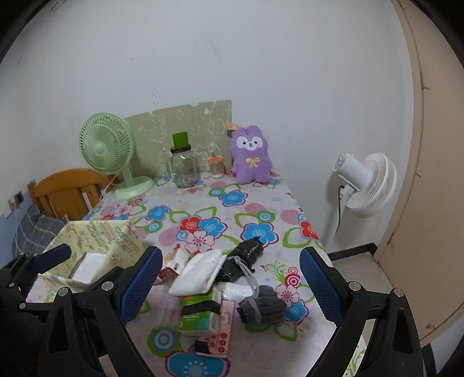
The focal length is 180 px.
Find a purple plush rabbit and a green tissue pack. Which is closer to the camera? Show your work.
Purple plush rabbit: at (252, 164), depth ≈ 57.3 cm
Green tissue pack: at (200, 316), depth ≈ 19.0 cm
Depths: 19.0 < 57.3
Answer: green tissue pack
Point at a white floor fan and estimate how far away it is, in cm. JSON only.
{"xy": [371, 178], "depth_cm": 52.7}
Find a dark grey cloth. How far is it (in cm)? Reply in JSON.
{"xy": [271, 306], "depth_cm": 19.6}
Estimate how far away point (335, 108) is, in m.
0.595
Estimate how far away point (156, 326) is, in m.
0.200
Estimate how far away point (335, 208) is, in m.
0.839
